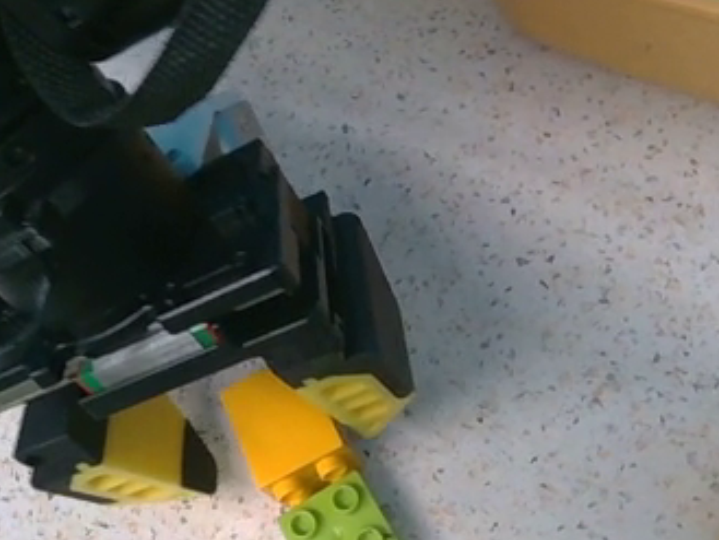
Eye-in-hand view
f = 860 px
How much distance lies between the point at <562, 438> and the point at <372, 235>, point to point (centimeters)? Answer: 10.6 cm
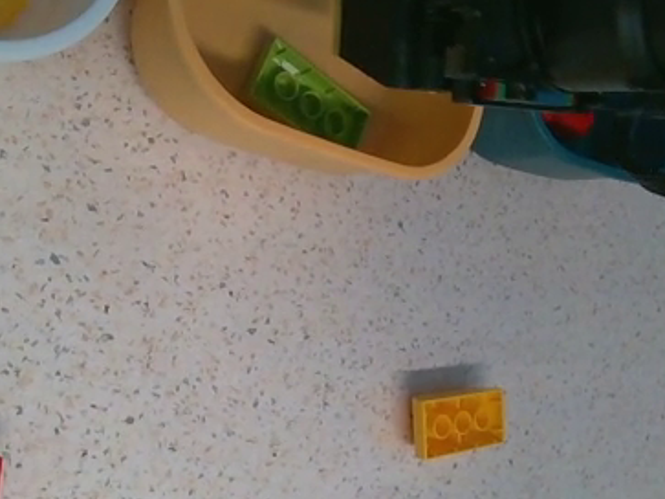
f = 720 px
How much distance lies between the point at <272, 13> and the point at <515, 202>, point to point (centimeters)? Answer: 20.0 cm
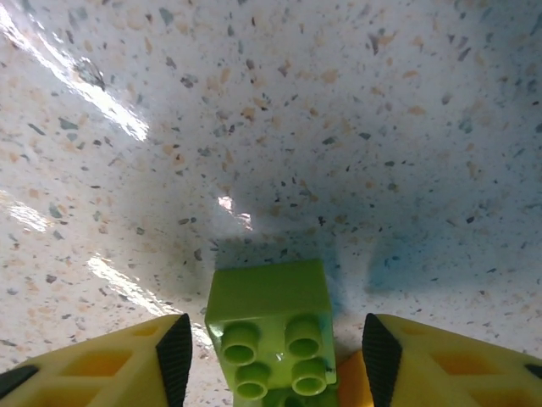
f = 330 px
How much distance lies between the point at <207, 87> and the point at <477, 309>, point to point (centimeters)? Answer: 10.6 cm
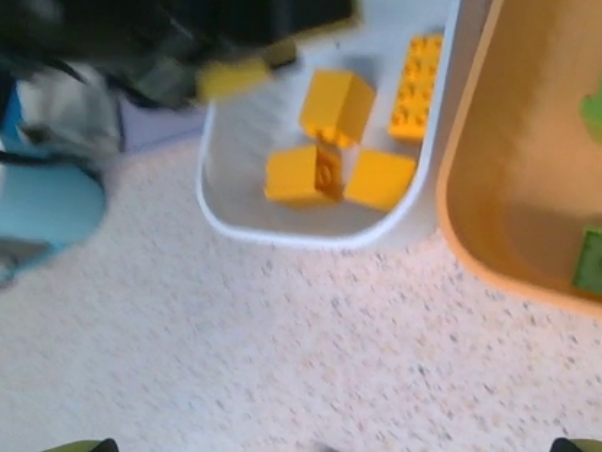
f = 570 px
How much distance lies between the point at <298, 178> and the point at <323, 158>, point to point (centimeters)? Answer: 2.1 cm
